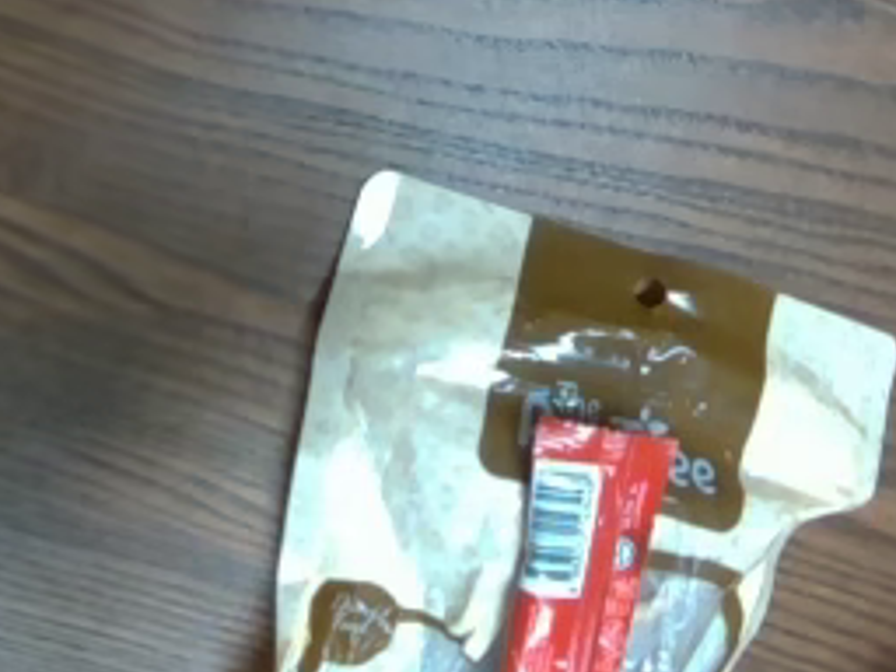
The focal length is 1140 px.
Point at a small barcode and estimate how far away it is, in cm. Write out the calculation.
Position in the image: (561, 512)
Opposite edges: (551, 598), (568, 462)
Apparent size = sqrt((568 - 551)^2 + (598 - 462)^2) = 137 px
Actual size ≈ 3.3 cm
Depth = focal length * actual size / apparent size = 1140 * 3.3 / 137 = 27.5 cm
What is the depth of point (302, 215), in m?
0.280
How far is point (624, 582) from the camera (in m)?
0.271
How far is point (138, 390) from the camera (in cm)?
28.1
